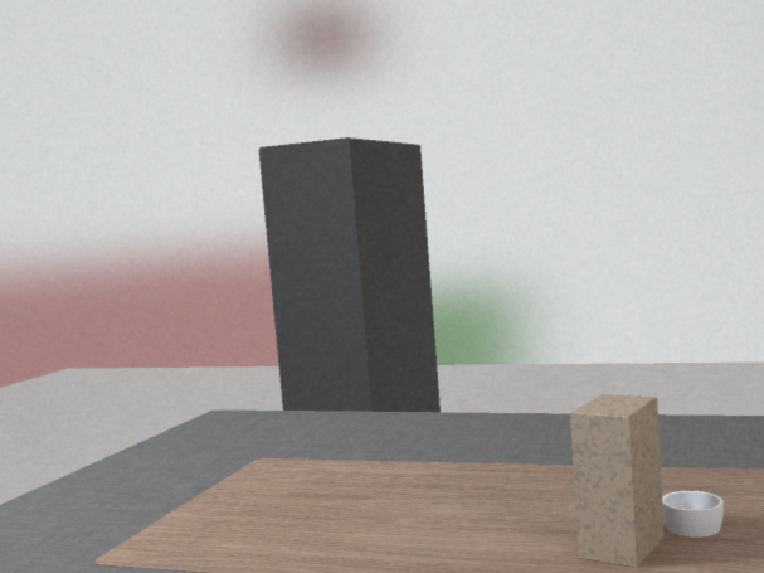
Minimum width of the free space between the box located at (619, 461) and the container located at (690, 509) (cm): 1.0
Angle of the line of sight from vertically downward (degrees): 85
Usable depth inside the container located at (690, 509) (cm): 1.6
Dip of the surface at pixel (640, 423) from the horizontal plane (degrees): 90
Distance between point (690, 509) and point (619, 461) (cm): 12.9
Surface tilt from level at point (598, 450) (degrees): 90
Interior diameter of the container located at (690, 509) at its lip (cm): 4.0
